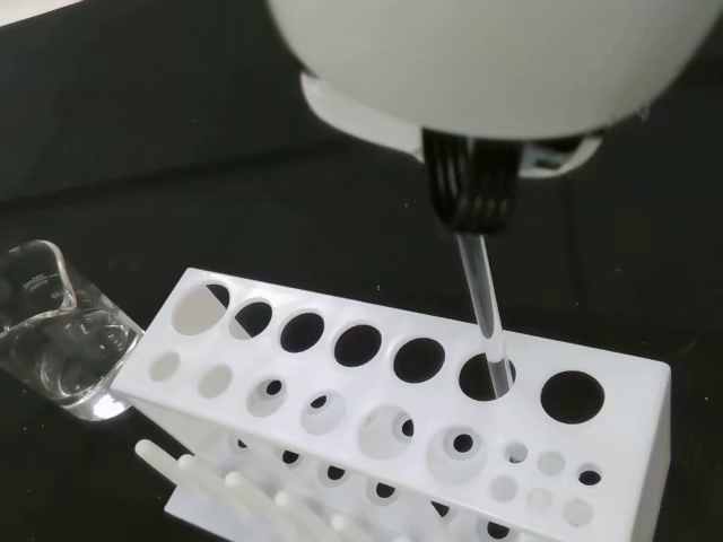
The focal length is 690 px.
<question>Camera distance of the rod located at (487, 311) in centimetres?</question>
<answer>22.2 centimetres</answer>
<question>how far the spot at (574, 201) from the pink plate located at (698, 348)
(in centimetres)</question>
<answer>can't see any pink plate</answer>
